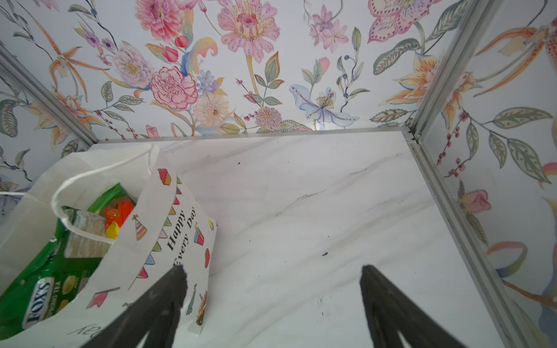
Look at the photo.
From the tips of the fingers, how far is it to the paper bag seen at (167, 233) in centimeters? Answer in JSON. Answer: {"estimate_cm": 20.7}
